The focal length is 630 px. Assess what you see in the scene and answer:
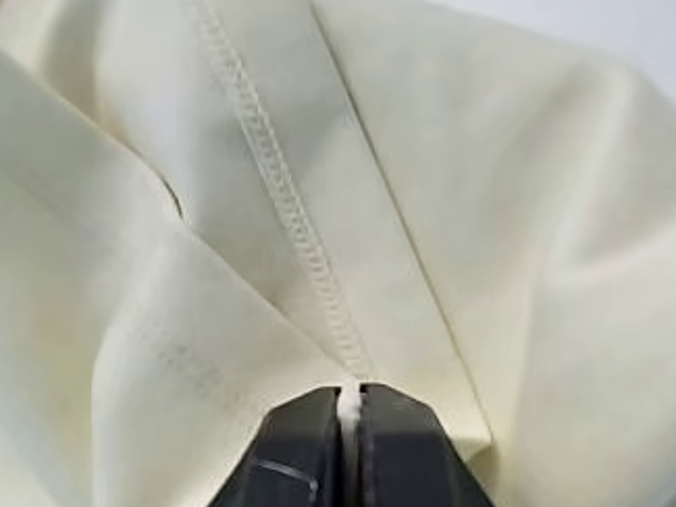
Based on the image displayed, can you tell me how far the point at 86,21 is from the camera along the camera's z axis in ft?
0.485

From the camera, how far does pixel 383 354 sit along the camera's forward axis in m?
0.101

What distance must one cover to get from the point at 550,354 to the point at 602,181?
0.088ft

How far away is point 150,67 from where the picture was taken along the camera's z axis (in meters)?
0.132

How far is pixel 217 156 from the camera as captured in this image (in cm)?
11.9

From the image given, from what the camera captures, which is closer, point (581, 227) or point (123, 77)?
point (581, 227)

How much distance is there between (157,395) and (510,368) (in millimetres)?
59

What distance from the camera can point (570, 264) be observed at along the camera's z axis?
91mm

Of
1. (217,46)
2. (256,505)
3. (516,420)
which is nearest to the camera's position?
(256,505)

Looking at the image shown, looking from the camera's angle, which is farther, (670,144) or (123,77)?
(123,77)

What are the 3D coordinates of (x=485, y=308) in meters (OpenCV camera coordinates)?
(0.023, 0.009, 0.099)

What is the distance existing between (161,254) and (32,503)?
59mm

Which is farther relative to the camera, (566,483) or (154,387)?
(154,387)

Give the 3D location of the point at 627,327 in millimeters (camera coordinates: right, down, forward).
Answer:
(37, 9, 80)

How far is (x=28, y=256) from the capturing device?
127 millimetres

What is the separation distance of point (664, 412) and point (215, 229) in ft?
0.257

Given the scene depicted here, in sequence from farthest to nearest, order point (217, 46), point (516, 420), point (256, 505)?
point (217, 46), point (516, 420), point (256, 505)

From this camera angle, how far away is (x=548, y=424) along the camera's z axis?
83 millimetres

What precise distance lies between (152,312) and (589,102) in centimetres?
7.9

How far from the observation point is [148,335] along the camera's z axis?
0.110 meters

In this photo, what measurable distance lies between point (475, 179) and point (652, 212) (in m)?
0.028

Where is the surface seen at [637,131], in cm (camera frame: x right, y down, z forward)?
(4.4, -1.8, 9.6)

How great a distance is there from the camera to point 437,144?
0.359ft
